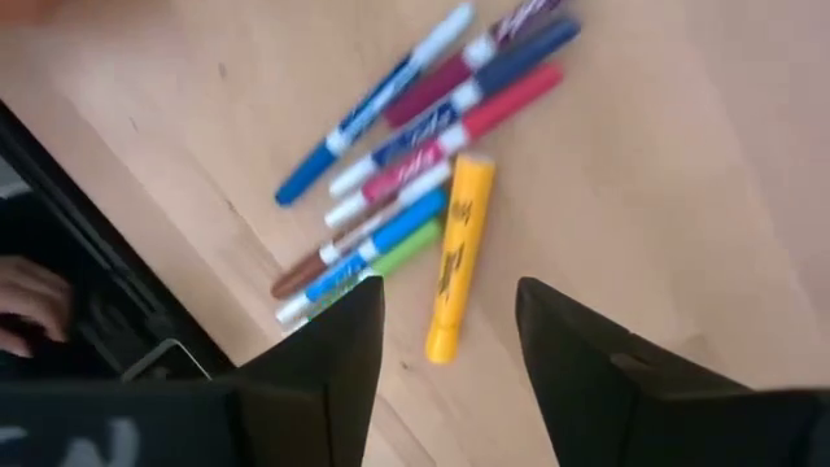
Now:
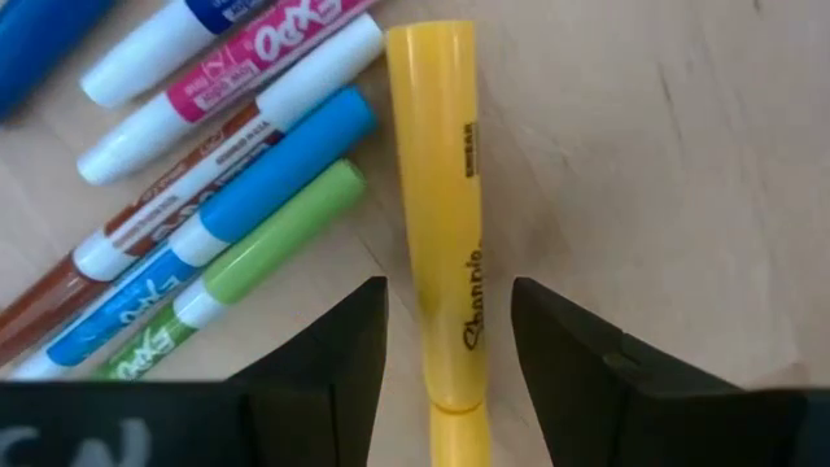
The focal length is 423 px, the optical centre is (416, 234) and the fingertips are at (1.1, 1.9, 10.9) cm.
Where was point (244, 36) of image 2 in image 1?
[394, 171]
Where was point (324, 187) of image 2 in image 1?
[424, 231]
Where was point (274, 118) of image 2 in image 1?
[405, 202]
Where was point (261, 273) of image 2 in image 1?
[396, 266]
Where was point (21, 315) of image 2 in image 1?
[296, 276]
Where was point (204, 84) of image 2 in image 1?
[376, 189]
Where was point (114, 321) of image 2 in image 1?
[333, 282]
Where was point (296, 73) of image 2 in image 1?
[415, 184]
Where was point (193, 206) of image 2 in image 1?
[369, 236]
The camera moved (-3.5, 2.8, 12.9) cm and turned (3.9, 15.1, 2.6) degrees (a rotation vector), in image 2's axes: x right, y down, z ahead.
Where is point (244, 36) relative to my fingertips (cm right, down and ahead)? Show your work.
In image 1: (394, 171)
Lens distortion: small
With the camera's turn undone = (394, 171) rotated by (-3.9, -15.1, -2.6) degrees = (276, 202)
Parallax in y = 202 - 36 = 166 px
Pixels from centre = 202 - 234 = -32 px
Depth = (focal length × move down - pixels from centre × move ahead) / parallax = (423 × 2.8 - (-32) × 12.9) / 166 = (1184.4 - (-412.8)) / 166 = 1597.2 / 166 = 9.6 cm
Right of the camera = (x - centre x) × depth / focal length = (244 - 416) × 9.6 / 423 = -3.9 cm
Down from the camera = (y - centre y) × depth / focal length = (36 - 234) × 9.6 / 423 = -4.5 cm
Offset = (right, down, depth) - fingertips = (-3.9, -4.5, 9.6) - (1.1, 1.9, 10.9) = (-5.0, -6.4, -1.3) cm
Would closing now pinch that exact spot? no
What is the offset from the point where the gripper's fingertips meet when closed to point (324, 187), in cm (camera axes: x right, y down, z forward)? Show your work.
In image 1: (424, 231)
Lens distortion: small
With the camera's turn undone = (424, 231) rotated by (-3.9, -15.1, -2.6) degrees = (311, 263)
Parallax in y = 263 - 187 = 76 px
Pixels from centre = 263 - 234 = 29 px
Depth = (focal length × move down - pixels from centre × move ahead) / parallax = (423 × 2.8 - 29 × 12.9) / 76 = (1184.4 - 374.1) / 76 = 810.3 / 76 = 10.7 cm
Right of the camera = (x - centre x) × depth / focal length = (324 - 416) × 10.7 / 423 = -2.3 cm
Down from the camera = (y - centre y) × depth / focal length = (187 - 234) × 10.7 / 423 = -1.2 cm
Offset = (right, down, depth) - fingertips = (-2.3, -1.2, 10.7) - (1.1, 1.9, 10.9) = (-3.4, -3.1, -0.2) cm
Would closing now pinch that exact spot? no
